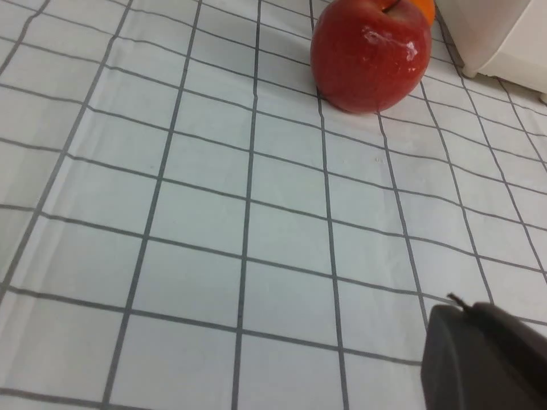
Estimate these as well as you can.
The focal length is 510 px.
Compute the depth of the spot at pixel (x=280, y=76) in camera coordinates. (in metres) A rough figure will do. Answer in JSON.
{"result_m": 0.38}
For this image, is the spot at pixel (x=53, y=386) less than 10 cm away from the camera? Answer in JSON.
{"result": false}
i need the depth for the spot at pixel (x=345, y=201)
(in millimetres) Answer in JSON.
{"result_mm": 305}
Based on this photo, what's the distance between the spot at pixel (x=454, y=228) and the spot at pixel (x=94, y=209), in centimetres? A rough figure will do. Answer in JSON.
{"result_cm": 21}
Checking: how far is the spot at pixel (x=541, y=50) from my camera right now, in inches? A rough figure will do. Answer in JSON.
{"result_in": 17}
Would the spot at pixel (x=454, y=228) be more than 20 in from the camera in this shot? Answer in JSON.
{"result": false}
